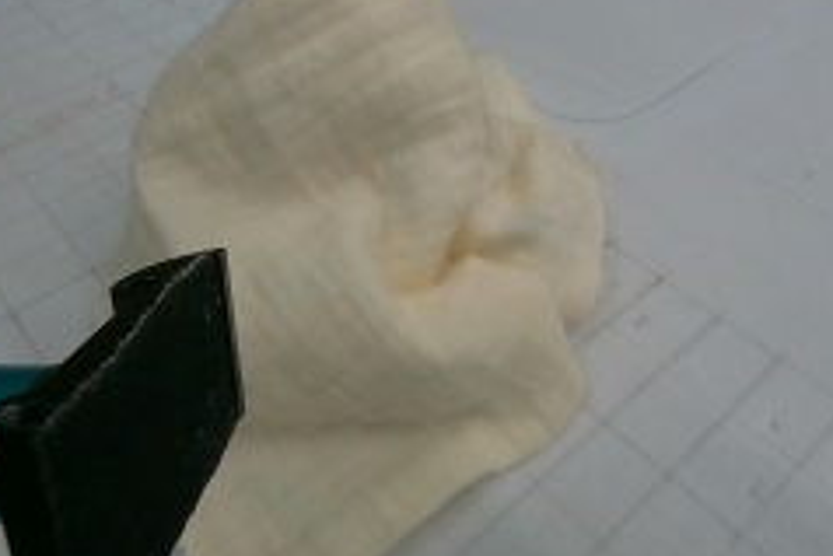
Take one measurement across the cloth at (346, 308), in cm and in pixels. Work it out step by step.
Physical size ≈ 11.7 cm
Edge pixels: (173, 65), (471, 484)
Size in pixels = sqrt((471 - 173)^2 + (484 - 65)^2) = 514 px
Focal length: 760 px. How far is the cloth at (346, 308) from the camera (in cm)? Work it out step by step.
Depth = focal length * physical size / size in pixels = 760 * 11.7 / 514 = 17.3 cm
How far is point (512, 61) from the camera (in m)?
0.296
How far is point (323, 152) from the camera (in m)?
0.174
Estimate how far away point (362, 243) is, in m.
0.171
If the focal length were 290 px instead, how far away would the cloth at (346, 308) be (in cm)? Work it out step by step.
Depth = focal length * physical size / size in pixels = 290 * 11.7 / 514 = 6.6 cm
